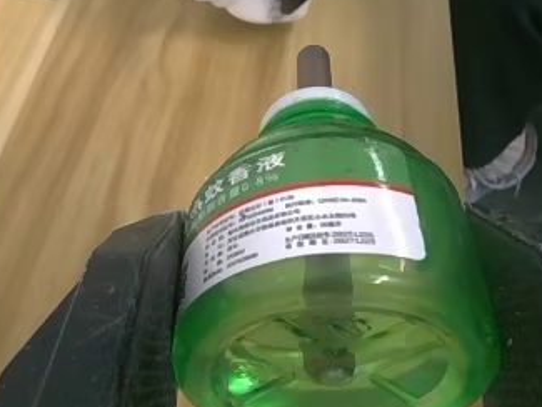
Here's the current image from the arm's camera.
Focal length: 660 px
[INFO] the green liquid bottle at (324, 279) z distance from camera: 7.4 cm
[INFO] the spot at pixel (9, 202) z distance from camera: 31.3 cm
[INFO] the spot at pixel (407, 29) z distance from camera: 39.8 cm
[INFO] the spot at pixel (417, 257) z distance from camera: 7.7 cm
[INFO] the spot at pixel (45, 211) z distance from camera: 31.1 cm
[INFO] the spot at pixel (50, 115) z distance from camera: 34.4 cm
